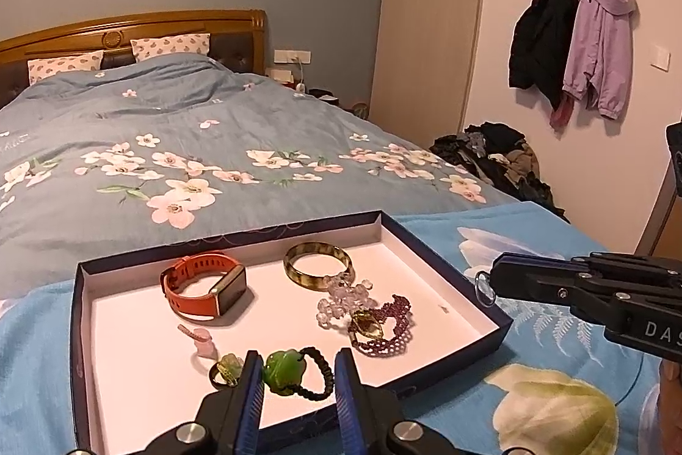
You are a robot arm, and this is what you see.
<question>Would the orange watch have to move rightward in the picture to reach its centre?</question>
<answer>Yes</answer>
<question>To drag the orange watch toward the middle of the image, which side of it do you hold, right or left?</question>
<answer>Right</answer>
